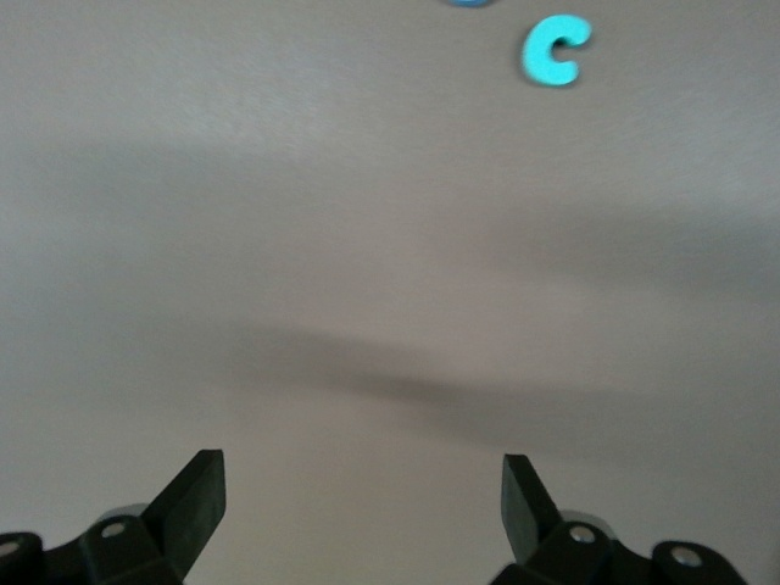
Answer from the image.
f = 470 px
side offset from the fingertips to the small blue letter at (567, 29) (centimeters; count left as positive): -7.7
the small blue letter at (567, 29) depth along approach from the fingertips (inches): 1.2
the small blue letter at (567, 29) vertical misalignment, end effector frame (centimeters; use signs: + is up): 16.3
